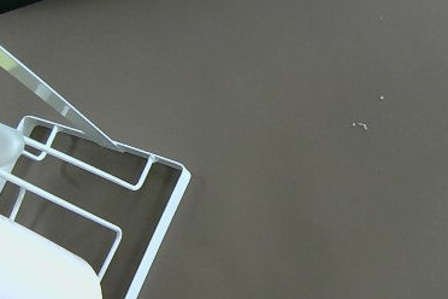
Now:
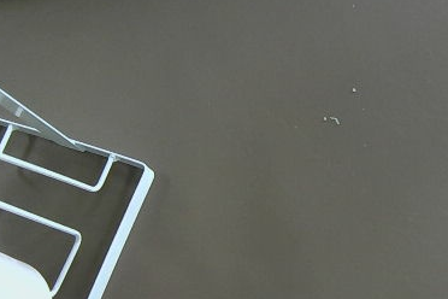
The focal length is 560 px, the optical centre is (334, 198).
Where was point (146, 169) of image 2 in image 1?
[184, 170]
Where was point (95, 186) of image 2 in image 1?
[136, 185]
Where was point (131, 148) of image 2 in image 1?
[170, 150]
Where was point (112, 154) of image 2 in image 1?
[152, 155]
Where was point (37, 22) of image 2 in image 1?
[81, 29]
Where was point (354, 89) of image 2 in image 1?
[382, 97]
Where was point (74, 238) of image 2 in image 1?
[115, 233]
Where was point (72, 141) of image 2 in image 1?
[114, 142]
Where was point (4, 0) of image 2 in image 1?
[49, 9]
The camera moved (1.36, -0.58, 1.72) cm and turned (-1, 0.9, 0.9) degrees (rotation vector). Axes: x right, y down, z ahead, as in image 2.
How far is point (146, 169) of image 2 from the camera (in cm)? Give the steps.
Match in image 1: (184, 170)
Lens distortion: small
Corrected for the turn = (184, 170) rotated by (1, -0.9, -0.9) degrees = (174, 162)
Disparity in x = 174 − 146 = 28 px
Pixels from centre = 174 − 334 = -160 px
Depth = (focal length × move right − pixels from centre × move ahead) ÷ disparity = (560 × 1.36 − (-160) × 1.72) ÷ 28 = (761.6 − (-275.2)) ÷ 28 = 1036.8 ÷ 28 = 37.0 cm
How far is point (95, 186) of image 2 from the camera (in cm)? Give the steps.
Match in image 1: (136, 185)
Lens distortion: small
Corrected for the turn = (136, 185) rotated by (1, -0.9, -0.9) degrees = (126, 178)
Disparity in x = 126 − 95 = 31 px
Pixels from centre = 126 − 334 = -208 px
Depth = (focal length × move right − pixels from centre × move ahead) ÷ disparity = (560 × 1.36 − (-208) × 1.72) ÷ 31 = (761.6 − (-357.76)) ÷ 31 = 1119.36 ÷ 31 = 36.1 cm
